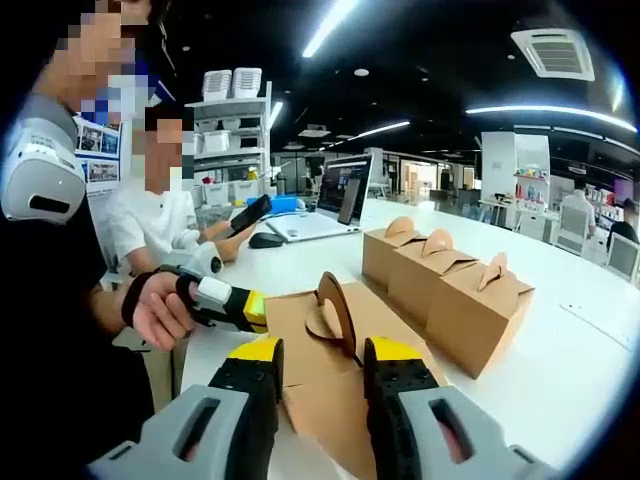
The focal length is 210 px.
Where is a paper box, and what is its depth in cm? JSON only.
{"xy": [381, 242], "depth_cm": 32.6}
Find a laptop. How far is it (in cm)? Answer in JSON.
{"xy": [336, 215], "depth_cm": 77.8}
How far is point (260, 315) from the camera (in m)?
0.178
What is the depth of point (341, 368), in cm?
10.5
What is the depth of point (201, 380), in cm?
15.5
